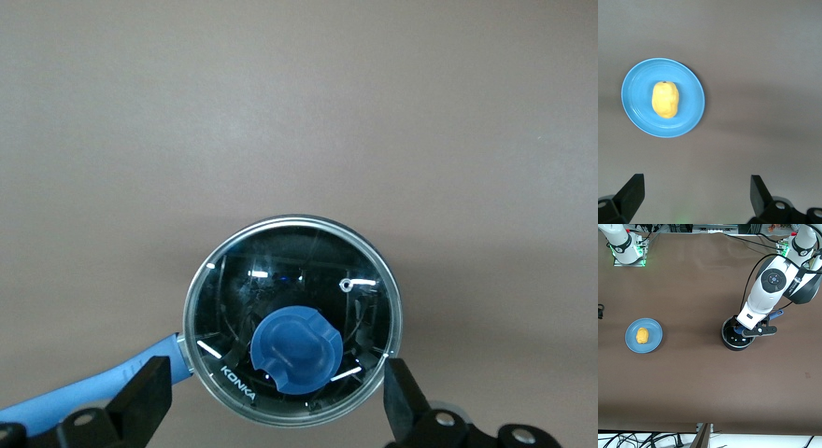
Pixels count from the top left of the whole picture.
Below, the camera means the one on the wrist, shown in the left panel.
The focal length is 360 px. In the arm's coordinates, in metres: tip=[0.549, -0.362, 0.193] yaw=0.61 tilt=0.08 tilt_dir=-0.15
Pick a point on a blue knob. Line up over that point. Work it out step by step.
Blue knob: pixel (294, 350)
Going straight down, the gripper lands at: (279, 306)
Gap right in the image ≈ 0.009 m
Gap up in the image ≈ -0.031 m
Image right, in the arm's axes = (cos(yaw), sin(yaw)) = (cos(0.61), sin(0.61)) = (0.820, 0.573)
Image up, in the arm's axes = (-sin(yaw), cos(yaw)) = (-0.573, 0.820)
Move = gap right · image right + gap up · image up = 0.009 · (0.820, 0.573) + (-0.031) · (-0.573, 0.820) = (0.025, -0.020) m
Target = tip + move = (0.549, -0.362) + (0.025, -0.020) = (0.574, -0.382) m
Distance to move = √(0.025² + (-0.020)²) = 0.032 m
Lined up before the move (within 0.02 m)? 0.032 ≥ 0.02, so no
